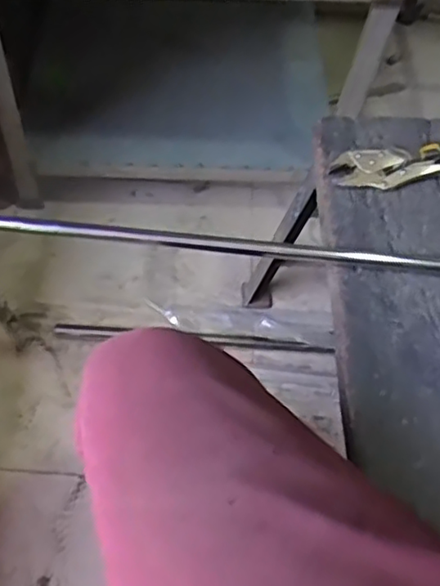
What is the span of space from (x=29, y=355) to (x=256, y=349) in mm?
394

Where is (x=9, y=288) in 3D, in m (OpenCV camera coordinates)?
(-0.387, -0.007, 1.119)

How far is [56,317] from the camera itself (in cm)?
110.5

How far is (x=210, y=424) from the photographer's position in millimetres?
458

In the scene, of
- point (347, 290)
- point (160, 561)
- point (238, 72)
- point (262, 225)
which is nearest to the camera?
point (160, 561)

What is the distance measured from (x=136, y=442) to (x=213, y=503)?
0.214 ft

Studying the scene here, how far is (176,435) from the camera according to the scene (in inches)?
17.66

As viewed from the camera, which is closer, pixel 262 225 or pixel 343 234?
pixel 343 234

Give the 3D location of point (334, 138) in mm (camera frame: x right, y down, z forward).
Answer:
(151, -207, 832)

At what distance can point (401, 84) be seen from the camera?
4.778 ft

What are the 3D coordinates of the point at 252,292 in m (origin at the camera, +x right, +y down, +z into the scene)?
(0.057, -0.003, 1.152)

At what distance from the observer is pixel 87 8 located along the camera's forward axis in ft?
3.64

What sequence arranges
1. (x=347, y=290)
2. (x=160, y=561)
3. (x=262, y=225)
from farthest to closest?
(x=262, y=225) → (x=347, y=290) → (x=160, y=561)

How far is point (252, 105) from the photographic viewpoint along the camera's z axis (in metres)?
1.11

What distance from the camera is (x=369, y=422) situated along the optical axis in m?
0.65

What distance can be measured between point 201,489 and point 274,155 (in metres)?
0.82

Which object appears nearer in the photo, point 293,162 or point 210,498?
point 210,498

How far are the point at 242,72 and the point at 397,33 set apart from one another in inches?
29.07

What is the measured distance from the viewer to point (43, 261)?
1.14 m

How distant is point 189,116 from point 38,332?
49.9 centimetres

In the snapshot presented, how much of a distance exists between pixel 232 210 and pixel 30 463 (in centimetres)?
61.3

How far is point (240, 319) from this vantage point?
1136mm

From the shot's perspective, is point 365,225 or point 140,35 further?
point 140,35
